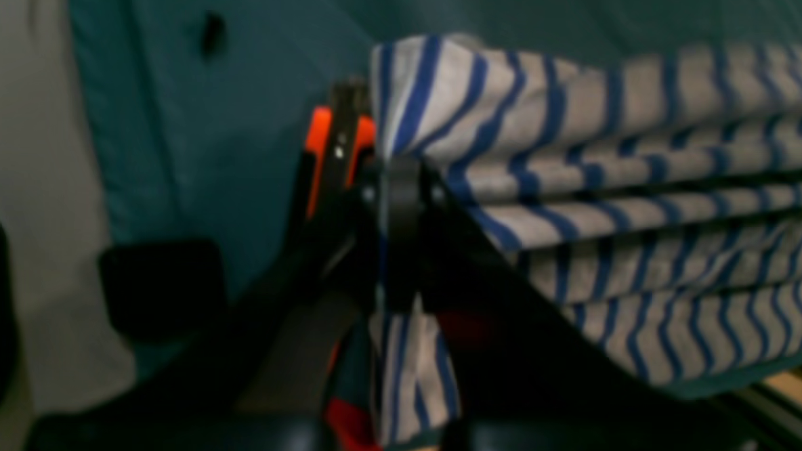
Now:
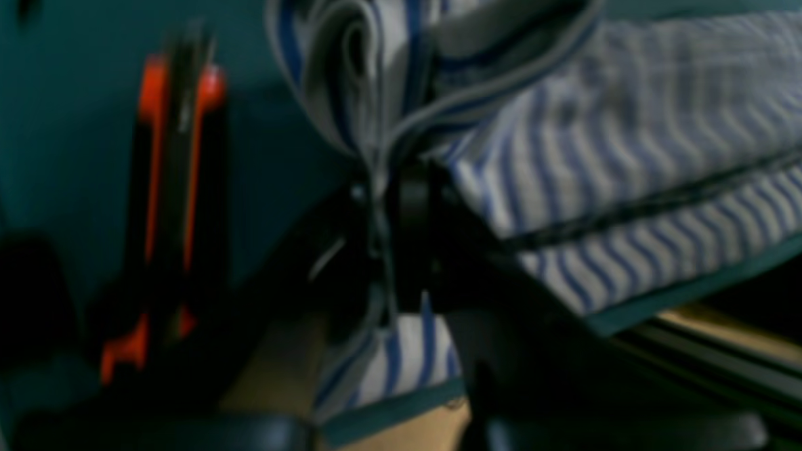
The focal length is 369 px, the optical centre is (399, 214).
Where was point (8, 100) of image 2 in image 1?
[195, 123]
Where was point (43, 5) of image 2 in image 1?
[233, 40]
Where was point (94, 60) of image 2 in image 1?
[269, 94]
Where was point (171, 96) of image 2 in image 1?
[332, 135]
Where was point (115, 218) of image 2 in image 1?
[268, 234]
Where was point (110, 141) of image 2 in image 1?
[273, 167]
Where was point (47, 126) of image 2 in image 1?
[224, 150]
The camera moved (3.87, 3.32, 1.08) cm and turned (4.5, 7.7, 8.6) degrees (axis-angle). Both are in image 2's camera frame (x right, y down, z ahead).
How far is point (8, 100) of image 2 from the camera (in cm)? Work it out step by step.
Same point in image 1: (195, 123)
Lens distortion: too large to triangulate
Depth by eye ≈ 14.5 cm
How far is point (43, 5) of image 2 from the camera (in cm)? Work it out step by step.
Same point in image 1: (233, 40)
Lens distortion: too large to triangulate
Depth by eye ≈ 14.5 cm
